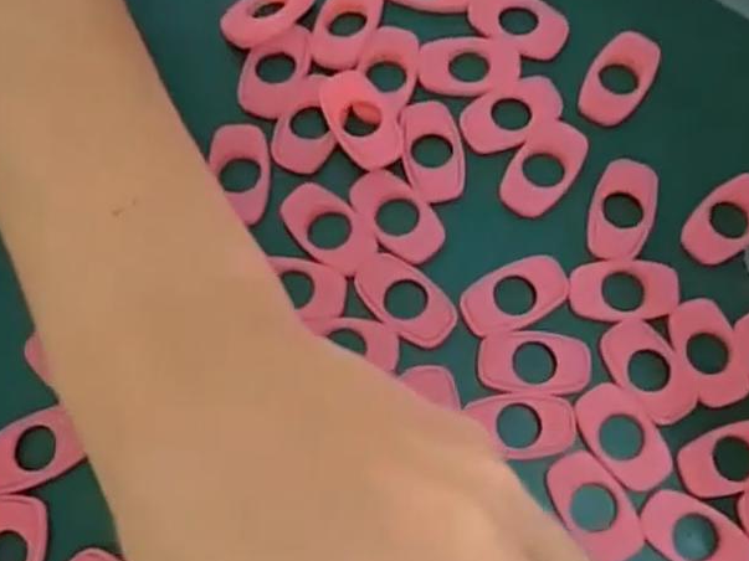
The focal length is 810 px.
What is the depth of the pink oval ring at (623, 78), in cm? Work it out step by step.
Endpoints: (643, 34), (597, 125)
Real size ≈ 3.2 cm
Size in pixels = √((643 − 597)² + (125 − 34)²) = 102 px
Depth = focal length × real size ÷ size in pixels = 810 × 3.2 ÷ 102 = 25.4 cm
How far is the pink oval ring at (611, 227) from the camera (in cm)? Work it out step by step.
Endpoints: (631, 160), (608, 261)
Real size ≈ 3.1 cm
Size in pixels = √((631 − 608)² + (261 − 160)²) = 104 px
Depth = focal length × real size ÷ size in pixels = 810 × 3.1 ÷ 104 = 24.1 cm
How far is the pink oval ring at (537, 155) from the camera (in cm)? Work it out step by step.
Endpoints: (573, 127), (513, 212)
Real size ≈ 3.2 cm
Size in pixels = √((573 − 513)² + (212 − 127)²) = 104 px
Depth = focal length × real size ÷ size in pixels = 810 × 3.2 ÷ 104 = 24.9 cm
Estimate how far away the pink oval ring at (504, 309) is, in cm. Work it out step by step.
Endpoints: (464, 322), (564, 272)
Real size ≈ 3.3 cm
Size in pixels = √((564 − 464)² + (322 − 272)²) = 112 px
Depth = focal length × real size ÷ size in pixels = 810 × 3.3 ÷ 112 = 23.9 cm
